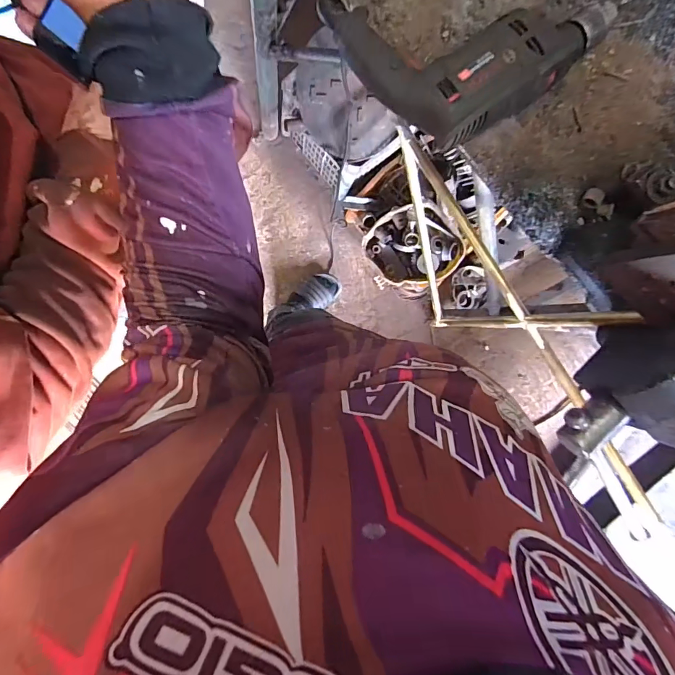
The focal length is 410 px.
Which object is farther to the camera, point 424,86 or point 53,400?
point 424,86

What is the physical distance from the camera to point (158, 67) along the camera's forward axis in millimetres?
217

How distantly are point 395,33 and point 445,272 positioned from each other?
31.72 inches

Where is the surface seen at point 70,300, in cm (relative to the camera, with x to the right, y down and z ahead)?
(-19.2, -2.7, 29.2)

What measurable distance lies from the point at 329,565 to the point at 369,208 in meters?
1.176

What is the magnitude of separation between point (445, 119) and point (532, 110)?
14.4 centimetres

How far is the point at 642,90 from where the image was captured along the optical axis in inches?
19.21

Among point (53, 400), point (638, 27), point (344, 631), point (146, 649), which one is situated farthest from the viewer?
point (638, 27)

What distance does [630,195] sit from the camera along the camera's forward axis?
0.435 metres

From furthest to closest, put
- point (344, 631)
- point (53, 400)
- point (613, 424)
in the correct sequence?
1. point (613, 424)
2. point (53, 400)
3. point (344, 631)

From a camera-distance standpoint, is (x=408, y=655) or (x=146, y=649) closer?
(x=146, y=649)

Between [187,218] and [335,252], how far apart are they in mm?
1081

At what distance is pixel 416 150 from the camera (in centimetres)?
59.2

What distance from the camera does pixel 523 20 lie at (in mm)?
410

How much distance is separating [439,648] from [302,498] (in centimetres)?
6.9

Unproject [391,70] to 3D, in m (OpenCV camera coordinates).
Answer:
(0.053, -0.265, 0.401)

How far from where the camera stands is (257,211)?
1302mm

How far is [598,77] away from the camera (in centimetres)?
48.0

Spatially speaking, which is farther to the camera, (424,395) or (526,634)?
(424,395)

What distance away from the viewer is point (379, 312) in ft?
4.482

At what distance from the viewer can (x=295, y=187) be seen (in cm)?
133.3

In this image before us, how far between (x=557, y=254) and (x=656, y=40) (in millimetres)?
284

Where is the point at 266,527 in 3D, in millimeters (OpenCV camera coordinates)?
(-26, 70, 156)
